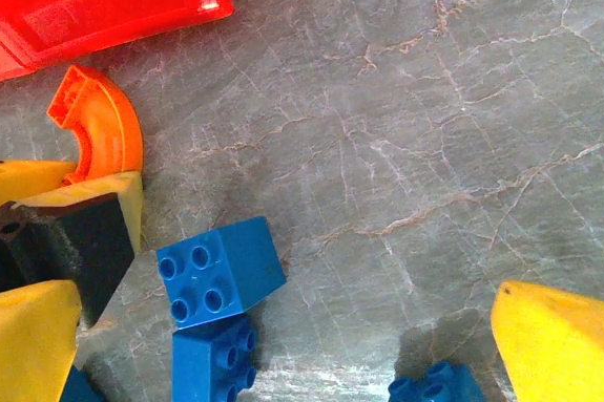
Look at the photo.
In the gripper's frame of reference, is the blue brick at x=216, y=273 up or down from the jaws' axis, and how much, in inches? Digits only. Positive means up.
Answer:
-1.5
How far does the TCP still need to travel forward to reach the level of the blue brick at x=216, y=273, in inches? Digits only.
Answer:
2.0
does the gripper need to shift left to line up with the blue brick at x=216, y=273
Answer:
yep
